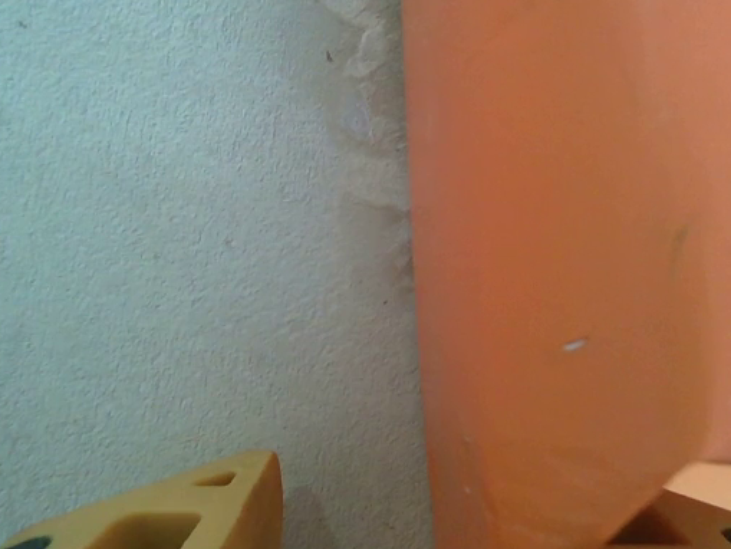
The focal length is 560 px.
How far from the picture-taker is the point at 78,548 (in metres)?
0.06

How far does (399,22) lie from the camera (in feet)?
0.38

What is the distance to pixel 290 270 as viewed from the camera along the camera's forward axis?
0.347 ft

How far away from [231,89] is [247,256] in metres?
0.03

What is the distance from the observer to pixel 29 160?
9.9cm

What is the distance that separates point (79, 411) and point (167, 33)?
0.07 metres

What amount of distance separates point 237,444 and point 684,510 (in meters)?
0.07

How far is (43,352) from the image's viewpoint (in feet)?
0.31

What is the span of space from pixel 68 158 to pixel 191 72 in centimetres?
2.8

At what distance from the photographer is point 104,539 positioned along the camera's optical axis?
68 mm

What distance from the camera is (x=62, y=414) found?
9.4 cm

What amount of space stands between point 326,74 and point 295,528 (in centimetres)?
8.7

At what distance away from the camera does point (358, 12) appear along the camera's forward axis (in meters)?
0.12

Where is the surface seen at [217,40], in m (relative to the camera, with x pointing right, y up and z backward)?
(-0.029, 0.046, -0.109)

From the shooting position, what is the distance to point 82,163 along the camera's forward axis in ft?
0.33

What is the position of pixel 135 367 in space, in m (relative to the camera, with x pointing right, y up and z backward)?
(-0.040, -0.016, -0.098)

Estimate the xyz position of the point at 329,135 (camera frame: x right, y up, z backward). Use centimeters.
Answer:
(-0.7, 2.8, -11.1)

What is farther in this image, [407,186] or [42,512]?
[407,186]
